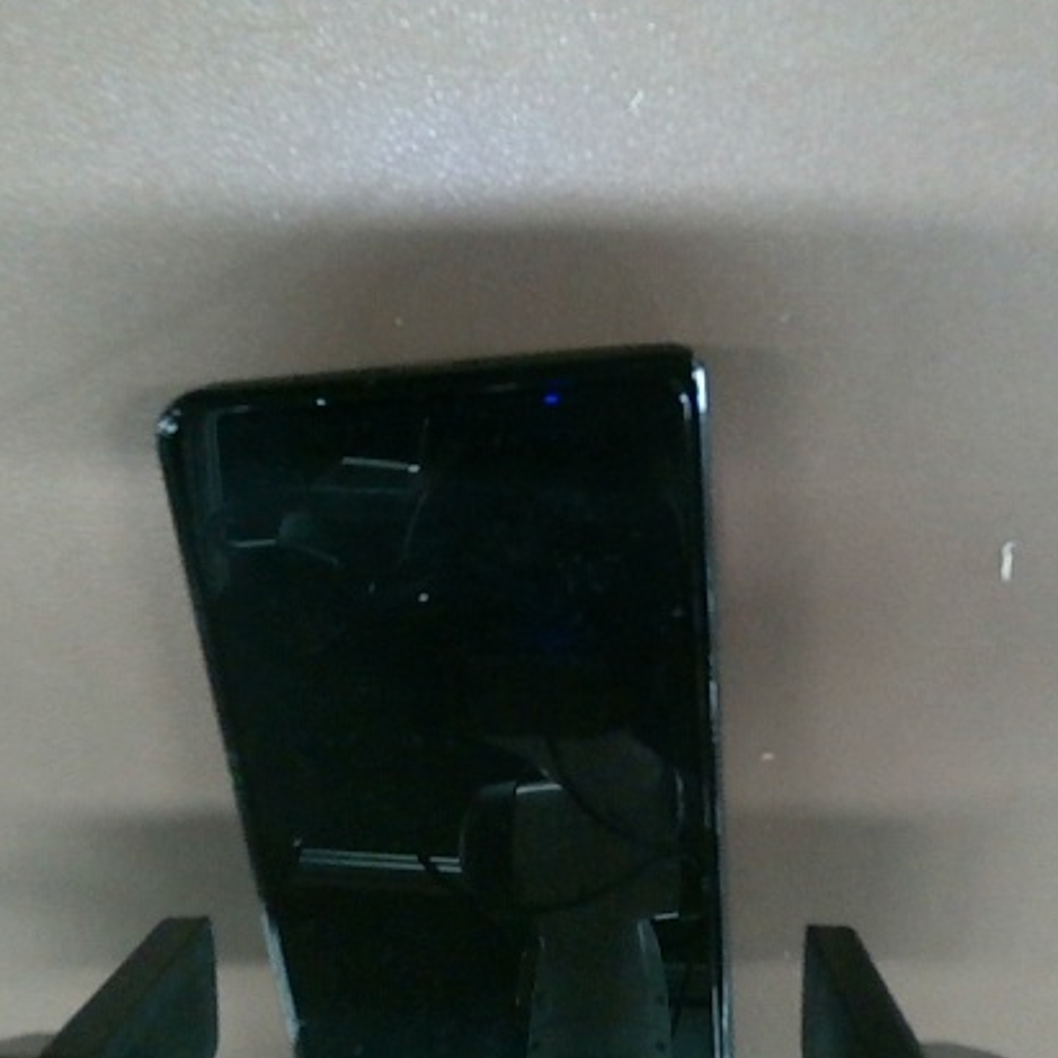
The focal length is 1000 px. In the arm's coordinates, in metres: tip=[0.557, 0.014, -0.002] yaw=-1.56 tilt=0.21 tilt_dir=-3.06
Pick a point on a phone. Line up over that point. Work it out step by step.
Phone: at (450, 561)
Where the gripper would land: (518, 948)
Error right in the image ≈ -0.006 m
Error up in the image ≈ 0.072 m
Image right, in the arm's axes = (cos(yaw), sin(yaw)) = (cos(-1.56), sin(-1.56)) = (0.011, -1.000)
Image up, in the arm's axes = (-sin(yaw), cos(yaw)) = (1.000, 0.011)
Move = error right × image right + error up × image up = -0.006 × (0.011, -1.000) + 0.072 × (1.000, 0.011) = (0.072, 0.007) m
Goal = tip + move = (0.557, 0.014) + (0.072, 0.007) = (0.629, 0.021) m
Distance to move = √(0.072² + 0.007²) = 0.072 m
Lined up already (within 0.02 m)? 0.072 ≥ 0.02, so no
